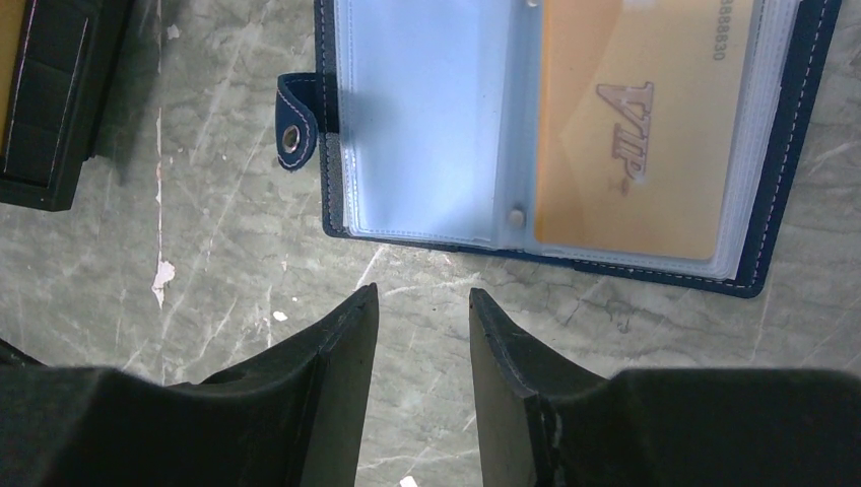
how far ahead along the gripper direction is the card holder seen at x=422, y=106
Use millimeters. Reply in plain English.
The remaining forward travel before the fingers are even with the card holder seen at x=422, y=106 is 53 millimeters.
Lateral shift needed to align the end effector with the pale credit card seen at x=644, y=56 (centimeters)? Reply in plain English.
The TCP must translate sideways to align with the pale credit card seen at x=644, y=56, by 6.4 centimeters right.
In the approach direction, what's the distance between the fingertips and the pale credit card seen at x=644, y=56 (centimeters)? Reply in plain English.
Only counting the approach direction, the pale credit card seen at x=644, y=56 is forward of the fingertip plane by 3.9 centimeters.
